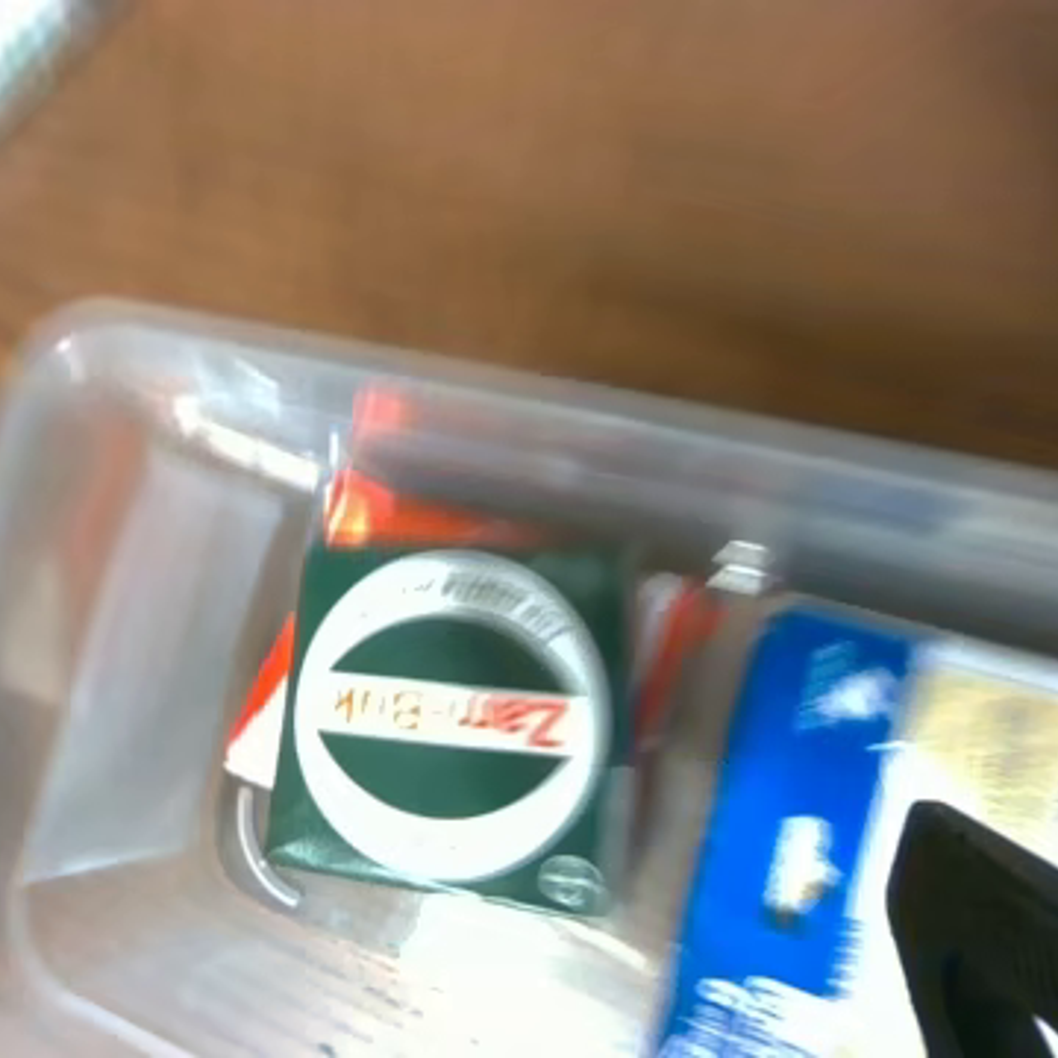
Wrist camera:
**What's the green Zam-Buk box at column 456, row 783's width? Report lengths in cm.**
6.2 centimetres

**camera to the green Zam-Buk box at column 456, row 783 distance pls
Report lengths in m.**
0.165 metres

